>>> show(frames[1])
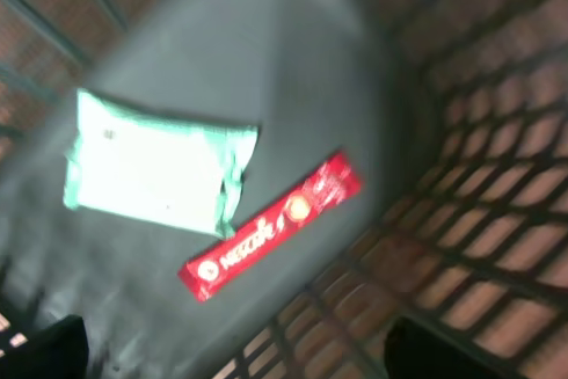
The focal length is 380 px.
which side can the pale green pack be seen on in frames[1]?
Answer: left
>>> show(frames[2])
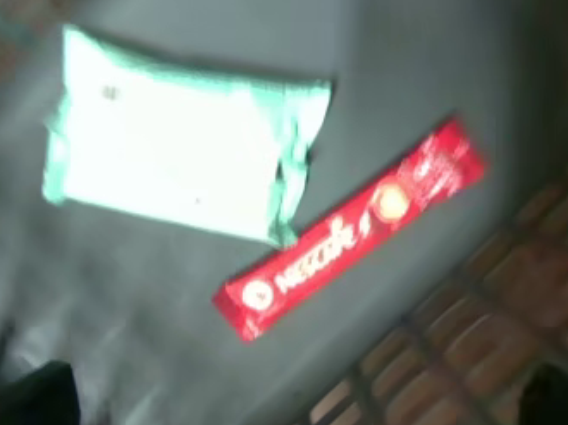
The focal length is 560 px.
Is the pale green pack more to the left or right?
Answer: left
